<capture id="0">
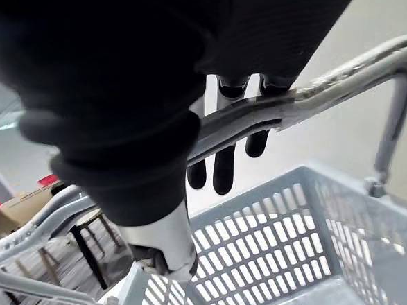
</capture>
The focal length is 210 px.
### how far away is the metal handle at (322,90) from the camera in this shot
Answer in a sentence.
The metal handle at (322,90) sits about 4.6 in away.

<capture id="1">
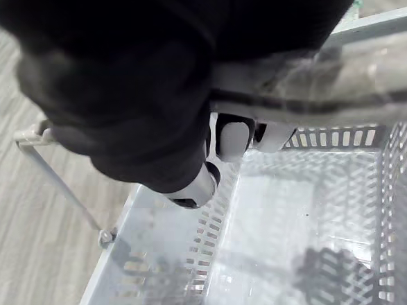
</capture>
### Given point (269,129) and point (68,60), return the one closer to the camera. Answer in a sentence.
It's point (68,60).

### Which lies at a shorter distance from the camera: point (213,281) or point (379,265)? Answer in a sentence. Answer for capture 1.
Point (379,265) is closer to the camera.

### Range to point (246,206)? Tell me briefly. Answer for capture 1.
Somewhere near 14.3 in.

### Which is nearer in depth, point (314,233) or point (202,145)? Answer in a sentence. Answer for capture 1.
Point (202,145) is closer.

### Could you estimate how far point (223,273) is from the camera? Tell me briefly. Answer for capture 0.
Looks like 12.6 in.

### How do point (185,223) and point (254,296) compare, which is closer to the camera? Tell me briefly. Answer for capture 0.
Point (185,223), by the look of it.

